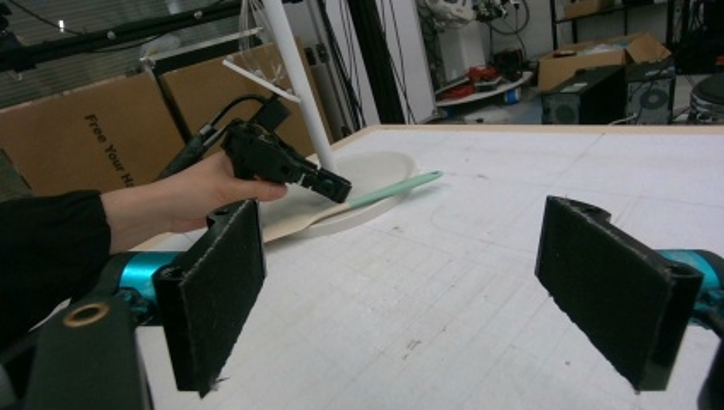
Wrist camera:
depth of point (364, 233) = 0.366 m
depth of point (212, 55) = 1.979 m
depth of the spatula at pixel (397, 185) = 0.394 m
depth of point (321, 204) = 0.433 m
